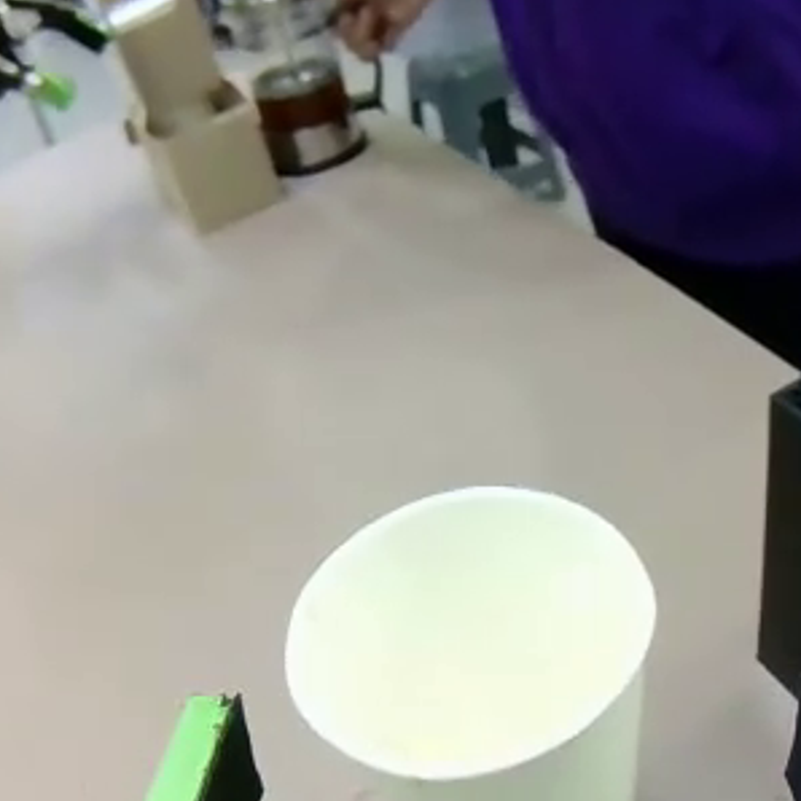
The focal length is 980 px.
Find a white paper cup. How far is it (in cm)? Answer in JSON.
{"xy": [469, 641], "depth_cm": 28.2}
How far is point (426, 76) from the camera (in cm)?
241.3
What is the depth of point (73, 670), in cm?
45.9
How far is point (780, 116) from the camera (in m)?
0.58
